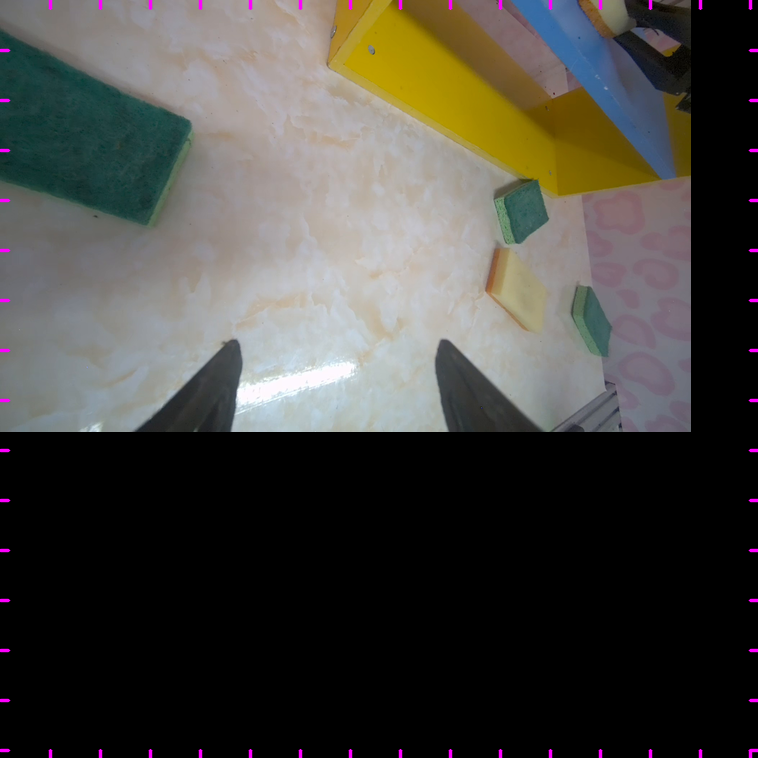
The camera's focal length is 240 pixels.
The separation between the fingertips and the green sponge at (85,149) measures 17.0cm.
